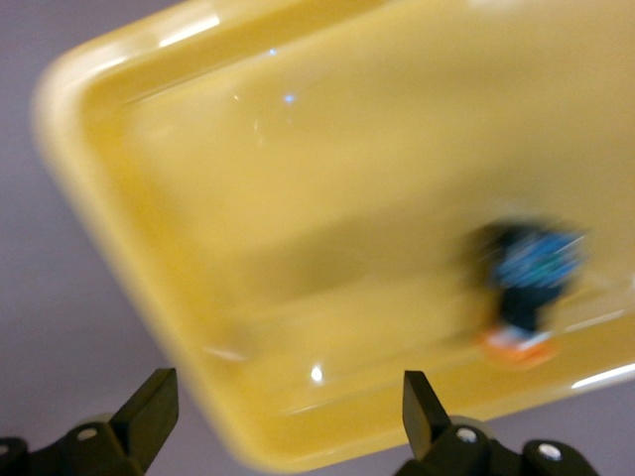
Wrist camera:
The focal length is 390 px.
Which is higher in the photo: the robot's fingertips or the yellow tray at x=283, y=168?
the yellow tray at x=283, y=168
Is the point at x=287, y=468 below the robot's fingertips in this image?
yes
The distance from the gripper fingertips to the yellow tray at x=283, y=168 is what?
4.2 in
